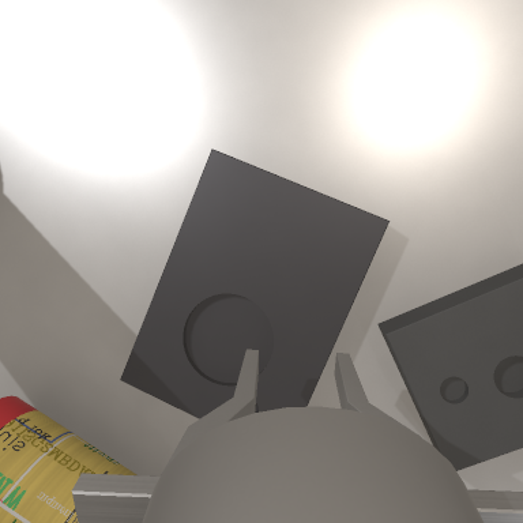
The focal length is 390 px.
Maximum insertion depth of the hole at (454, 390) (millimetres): 4
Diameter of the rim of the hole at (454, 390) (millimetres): 12
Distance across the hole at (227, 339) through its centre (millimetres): 47
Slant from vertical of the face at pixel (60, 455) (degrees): 8
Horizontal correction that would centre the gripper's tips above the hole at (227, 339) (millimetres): 37
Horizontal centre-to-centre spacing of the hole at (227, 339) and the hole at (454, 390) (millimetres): 107
